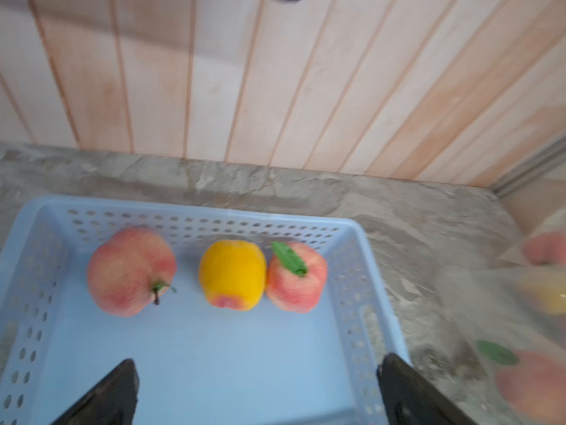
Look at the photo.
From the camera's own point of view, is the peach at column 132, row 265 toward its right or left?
Left
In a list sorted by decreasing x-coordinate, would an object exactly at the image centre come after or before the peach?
Before
